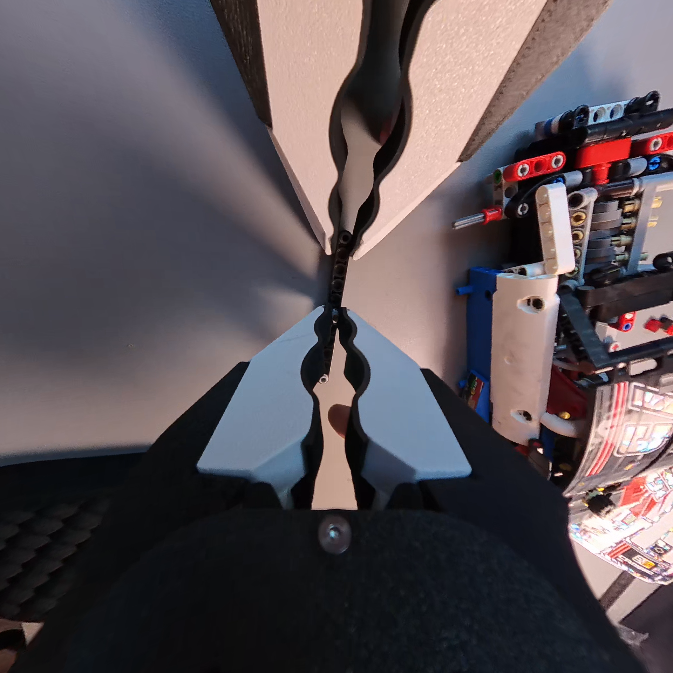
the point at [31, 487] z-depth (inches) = 6.3
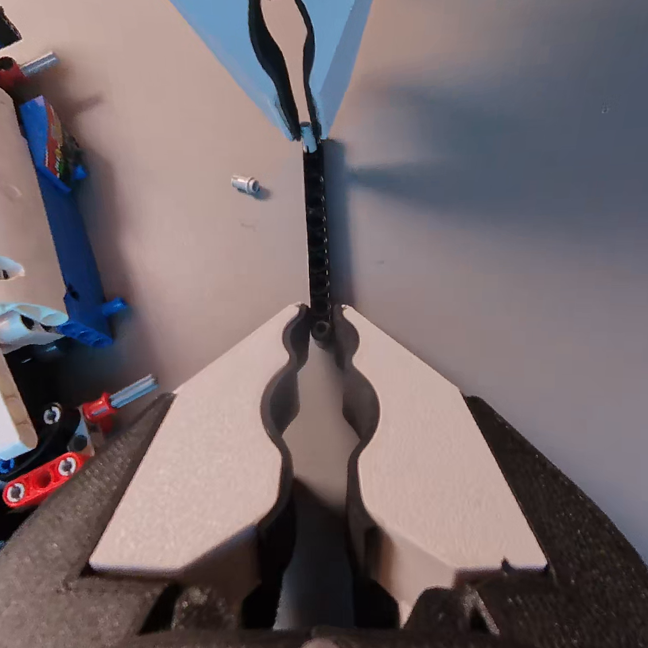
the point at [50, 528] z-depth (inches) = 2.6
